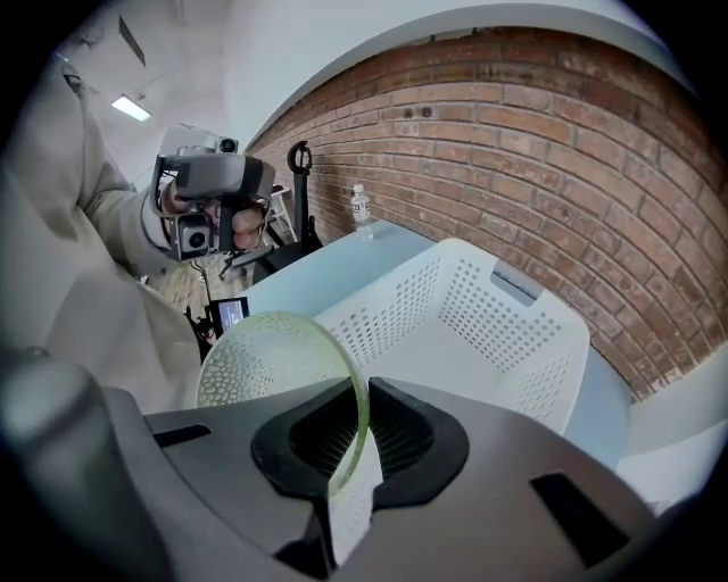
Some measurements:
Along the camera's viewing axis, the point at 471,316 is 30 centimetres out.
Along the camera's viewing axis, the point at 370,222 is 63 centimetres out.
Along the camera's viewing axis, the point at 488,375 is 28 centimetres out.
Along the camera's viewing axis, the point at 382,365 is 33 centimetres out.
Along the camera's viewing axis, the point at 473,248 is 24 centimetres out.
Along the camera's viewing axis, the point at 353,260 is 60 centimetres out.
